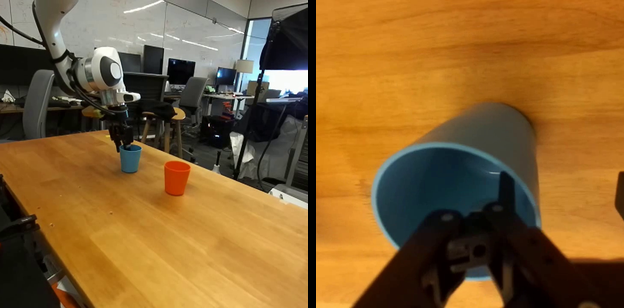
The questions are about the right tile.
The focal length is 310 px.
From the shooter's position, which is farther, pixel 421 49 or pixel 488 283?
pixel 488 283

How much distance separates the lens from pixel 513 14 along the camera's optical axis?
0.174m

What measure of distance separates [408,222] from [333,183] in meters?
0.132

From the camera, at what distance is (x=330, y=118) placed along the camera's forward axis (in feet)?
0.803

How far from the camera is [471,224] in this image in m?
0.121

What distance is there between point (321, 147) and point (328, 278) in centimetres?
16.0

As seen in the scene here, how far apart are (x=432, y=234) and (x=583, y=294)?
0.177ft

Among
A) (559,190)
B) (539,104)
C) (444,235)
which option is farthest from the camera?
(559,190)

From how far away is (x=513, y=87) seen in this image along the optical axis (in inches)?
7.61

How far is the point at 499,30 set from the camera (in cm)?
18.0

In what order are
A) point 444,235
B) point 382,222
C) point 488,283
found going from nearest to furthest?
1. point 444,235
2. point 382,222
3. point 488,283

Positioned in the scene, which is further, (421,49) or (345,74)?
(345,74)

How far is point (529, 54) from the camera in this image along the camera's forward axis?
18.1cm

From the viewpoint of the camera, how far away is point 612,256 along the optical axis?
0.234 metres

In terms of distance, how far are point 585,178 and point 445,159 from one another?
0.096 meters

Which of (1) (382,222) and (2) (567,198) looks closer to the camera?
(1) (382,222)

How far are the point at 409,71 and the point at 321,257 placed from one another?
223mm

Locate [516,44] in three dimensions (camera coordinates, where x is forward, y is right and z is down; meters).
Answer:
(0.181, 0.027, -0.064)

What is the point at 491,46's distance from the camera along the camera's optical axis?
18.6 cm

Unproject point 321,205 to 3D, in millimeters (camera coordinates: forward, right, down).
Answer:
(294, -127, 45)

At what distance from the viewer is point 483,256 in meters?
0.117

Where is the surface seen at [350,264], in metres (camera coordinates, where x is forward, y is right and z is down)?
(0.323, -0.114, 0.107)

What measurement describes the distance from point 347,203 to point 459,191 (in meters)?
0.124
